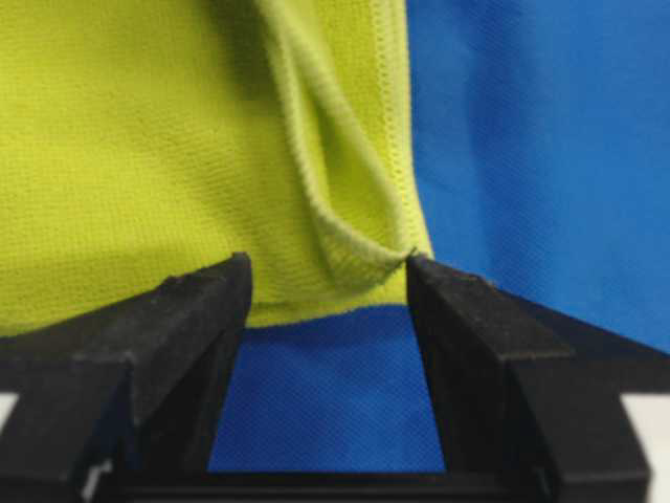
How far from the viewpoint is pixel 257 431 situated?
0.163 meters

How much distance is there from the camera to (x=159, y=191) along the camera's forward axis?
15.7 cm

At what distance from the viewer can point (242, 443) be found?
16.3 cm

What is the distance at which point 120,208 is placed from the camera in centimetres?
15.5

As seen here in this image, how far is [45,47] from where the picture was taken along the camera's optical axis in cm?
16.2

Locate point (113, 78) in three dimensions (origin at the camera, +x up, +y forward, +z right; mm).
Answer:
(41, 162, -51)

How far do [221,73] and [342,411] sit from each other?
87 mm

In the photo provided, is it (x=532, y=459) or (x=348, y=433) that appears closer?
(x=532, y=459)

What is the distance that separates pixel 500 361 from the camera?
94mm

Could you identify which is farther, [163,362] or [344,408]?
[344,408]

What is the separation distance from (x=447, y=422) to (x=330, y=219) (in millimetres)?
49

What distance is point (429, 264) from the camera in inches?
5.98

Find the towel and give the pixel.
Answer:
(158, 137)

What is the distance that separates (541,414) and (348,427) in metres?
0.084

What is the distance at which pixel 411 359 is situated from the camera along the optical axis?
6.55 inches

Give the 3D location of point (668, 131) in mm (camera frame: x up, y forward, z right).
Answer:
(29, 168, 88)

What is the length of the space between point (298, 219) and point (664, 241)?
9.2 centimetres

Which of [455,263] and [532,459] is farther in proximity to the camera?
[455,263]
